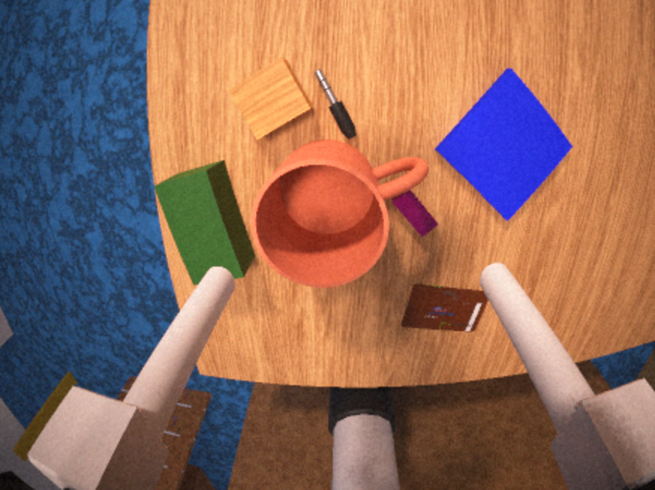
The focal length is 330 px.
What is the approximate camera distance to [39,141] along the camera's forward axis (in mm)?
1166

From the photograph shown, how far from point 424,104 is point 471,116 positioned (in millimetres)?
39

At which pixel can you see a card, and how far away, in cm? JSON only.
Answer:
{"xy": [444, 307], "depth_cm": 32.1}

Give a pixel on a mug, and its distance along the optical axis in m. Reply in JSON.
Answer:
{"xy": [327, 213], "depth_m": 0.280}

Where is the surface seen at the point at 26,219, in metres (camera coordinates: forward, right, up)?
(1.362, -1.738, 0.084)

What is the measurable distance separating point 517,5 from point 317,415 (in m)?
0.71

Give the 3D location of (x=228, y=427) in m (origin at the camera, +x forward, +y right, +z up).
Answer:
(1.927, -0.671, -1.217)

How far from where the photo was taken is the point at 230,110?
249mm

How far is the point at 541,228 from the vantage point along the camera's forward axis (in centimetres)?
27.9

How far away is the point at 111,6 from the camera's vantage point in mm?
907

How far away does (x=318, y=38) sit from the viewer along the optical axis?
8.71 inches

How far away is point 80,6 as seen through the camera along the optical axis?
89.5 centimetres

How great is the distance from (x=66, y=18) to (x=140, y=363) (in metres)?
1.86

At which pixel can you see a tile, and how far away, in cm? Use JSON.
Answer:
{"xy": [505, 144], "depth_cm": 23.9}

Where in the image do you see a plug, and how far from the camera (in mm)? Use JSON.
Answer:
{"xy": [336, 107], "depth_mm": 234}

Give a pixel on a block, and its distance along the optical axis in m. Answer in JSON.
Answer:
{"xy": [415, 212], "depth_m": 0.265}

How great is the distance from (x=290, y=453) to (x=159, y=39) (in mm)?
641

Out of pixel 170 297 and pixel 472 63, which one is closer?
pixel 472 63

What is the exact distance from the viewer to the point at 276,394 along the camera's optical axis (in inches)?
26.14

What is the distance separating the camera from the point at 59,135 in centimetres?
115.2
